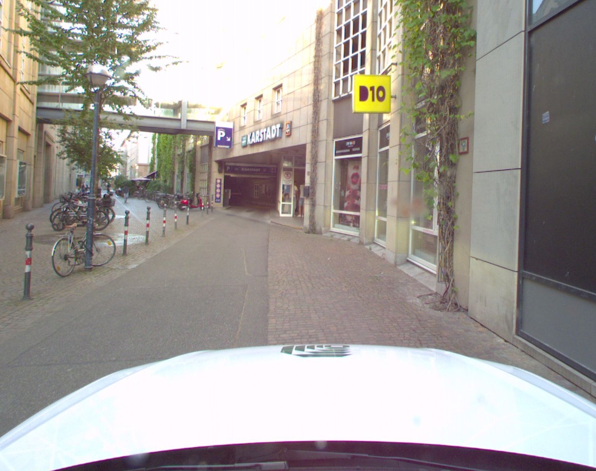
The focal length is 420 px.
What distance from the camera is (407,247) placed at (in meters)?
8.85

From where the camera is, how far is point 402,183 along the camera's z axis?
8.72 m

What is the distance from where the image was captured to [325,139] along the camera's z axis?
563 inches

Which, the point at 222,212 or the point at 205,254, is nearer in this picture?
the point at 205,254

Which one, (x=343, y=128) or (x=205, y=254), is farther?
(x=343, y=128)

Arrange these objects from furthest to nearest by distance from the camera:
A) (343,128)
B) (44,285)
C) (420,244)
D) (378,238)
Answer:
1. (343,128)
2. (378,238)
3. (420,244)
4. (44,285)

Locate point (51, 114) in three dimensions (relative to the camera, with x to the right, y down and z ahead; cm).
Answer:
(-1335, -651, 2255)

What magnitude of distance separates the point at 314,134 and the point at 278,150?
433 cm

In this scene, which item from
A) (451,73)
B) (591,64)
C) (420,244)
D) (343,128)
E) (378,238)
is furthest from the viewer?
(343,128)

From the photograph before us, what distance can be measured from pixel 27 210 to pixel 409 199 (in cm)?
2065

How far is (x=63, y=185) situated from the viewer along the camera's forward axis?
46379mm

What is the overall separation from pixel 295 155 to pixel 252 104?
3450 millimetres

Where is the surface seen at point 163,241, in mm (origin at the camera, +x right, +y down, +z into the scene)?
(-4061, 137, 12931)

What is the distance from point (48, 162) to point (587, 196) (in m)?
34.2

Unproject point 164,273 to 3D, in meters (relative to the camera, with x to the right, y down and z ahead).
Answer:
(-2.47, 0.68, 8.05)

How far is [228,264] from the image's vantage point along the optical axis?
8804 millimetres

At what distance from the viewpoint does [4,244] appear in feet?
35.0

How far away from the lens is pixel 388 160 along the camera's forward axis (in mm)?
9293

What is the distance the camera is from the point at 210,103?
25.0 m

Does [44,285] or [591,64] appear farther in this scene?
[44,285]

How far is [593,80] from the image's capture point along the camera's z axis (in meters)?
3.09

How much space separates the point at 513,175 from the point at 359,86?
5353 millimetres

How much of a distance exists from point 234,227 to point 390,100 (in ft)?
30.6
